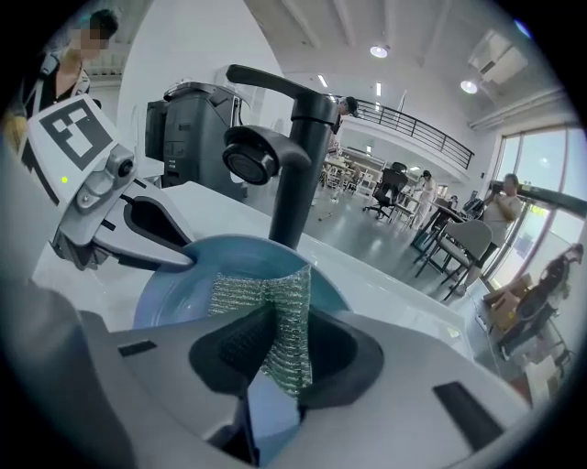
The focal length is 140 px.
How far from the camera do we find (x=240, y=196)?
4.517ft

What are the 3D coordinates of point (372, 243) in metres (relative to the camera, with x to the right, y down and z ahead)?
(0.951, 0.056, 1.469)

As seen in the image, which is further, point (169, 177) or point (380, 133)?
point (380, 133)

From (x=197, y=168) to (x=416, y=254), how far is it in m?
2.695

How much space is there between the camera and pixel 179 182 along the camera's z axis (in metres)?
0.884

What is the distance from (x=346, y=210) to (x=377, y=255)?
1.258 meters

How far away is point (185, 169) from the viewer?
32.47 inches

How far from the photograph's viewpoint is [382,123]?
341.5 cm

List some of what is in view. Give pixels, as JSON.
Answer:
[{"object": "silver-green mesh scrubber", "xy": [274, 301]}]

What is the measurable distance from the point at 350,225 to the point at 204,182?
1685 millimetres

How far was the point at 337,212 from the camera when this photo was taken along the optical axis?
203.1 centimetres

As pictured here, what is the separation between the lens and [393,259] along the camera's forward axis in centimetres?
127.3

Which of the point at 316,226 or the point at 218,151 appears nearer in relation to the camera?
the point at 218,151

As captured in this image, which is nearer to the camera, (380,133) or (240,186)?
(240,186)

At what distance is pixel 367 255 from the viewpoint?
122.1 cm

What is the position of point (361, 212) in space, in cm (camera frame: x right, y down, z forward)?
(138.0, -49.6, 249.8)

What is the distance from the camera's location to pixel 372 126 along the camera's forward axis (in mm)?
3492

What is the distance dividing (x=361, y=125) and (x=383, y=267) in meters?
5.069
